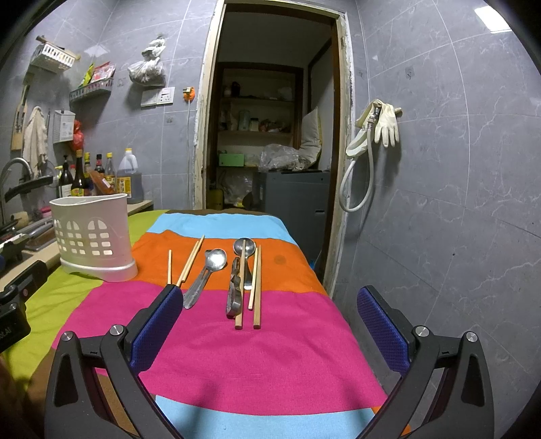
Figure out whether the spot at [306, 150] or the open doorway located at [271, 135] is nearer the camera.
the spot at [306, 150]
